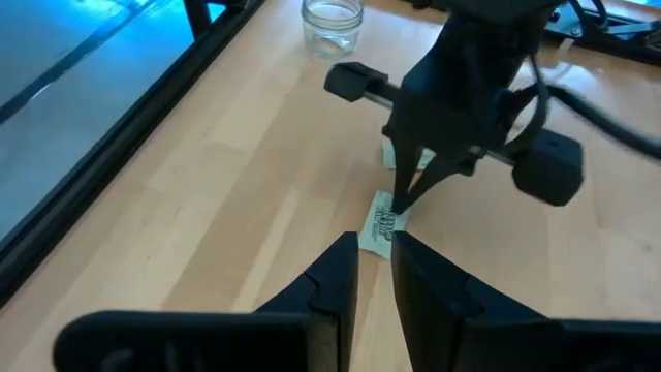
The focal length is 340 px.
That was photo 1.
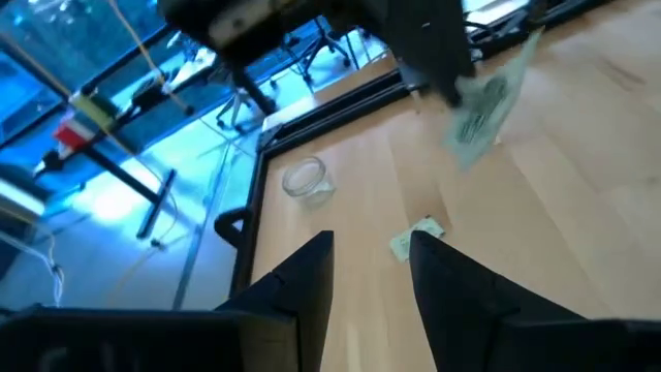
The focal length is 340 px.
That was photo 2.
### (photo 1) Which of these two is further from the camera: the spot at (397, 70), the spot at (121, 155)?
Probably the spot at (397, 70).

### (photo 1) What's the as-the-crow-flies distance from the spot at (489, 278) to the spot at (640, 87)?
They're about 37.4 centimeters apart.

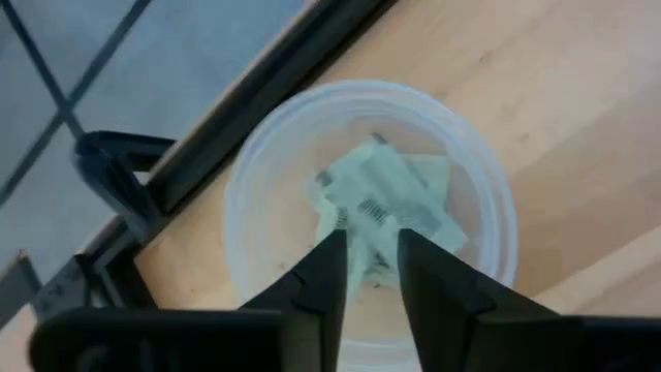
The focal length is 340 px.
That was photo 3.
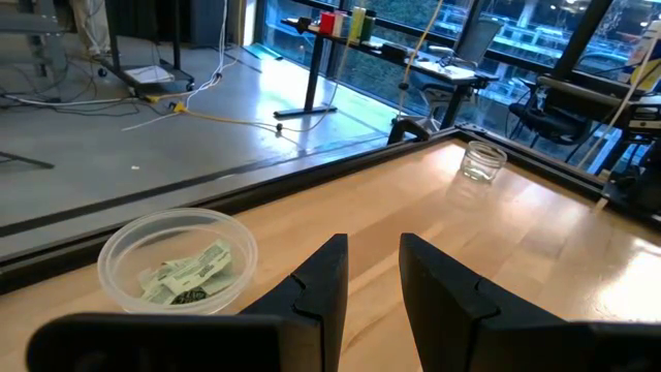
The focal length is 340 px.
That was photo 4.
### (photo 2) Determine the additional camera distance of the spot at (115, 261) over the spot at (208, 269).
Roughly 58.3 centimeters.

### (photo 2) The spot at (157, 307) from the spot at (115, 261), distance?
I get 88.3 centimeters.

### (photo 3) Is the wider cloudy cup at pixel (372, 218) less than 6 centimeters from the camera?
no

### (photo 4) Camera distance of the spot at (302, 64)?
Somewhere near 451.8 centimeters.

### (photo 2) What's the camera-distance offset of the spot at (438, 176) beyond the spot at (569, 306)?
Close to 15.5 centimeters.

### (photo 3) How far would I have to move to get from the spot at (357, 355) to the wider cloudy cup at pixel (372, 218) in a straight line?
They're about 8.1 centimeters apart.

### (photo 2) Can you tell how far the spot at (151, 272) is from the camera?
It's 223.7 centimeters away.

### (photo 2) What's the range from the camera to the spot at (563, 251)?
31.1 centimeters, roughly.

